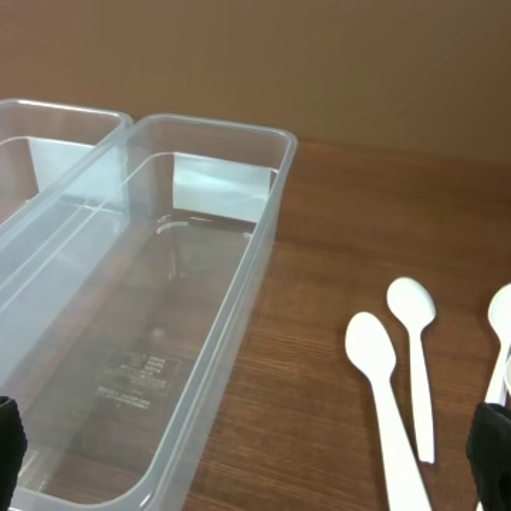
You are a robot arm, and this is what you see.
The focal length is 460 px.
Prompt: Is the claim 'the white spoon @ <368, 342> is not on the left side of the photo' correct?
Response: yes

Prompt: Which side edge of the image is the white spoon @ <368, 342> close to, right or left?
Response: right

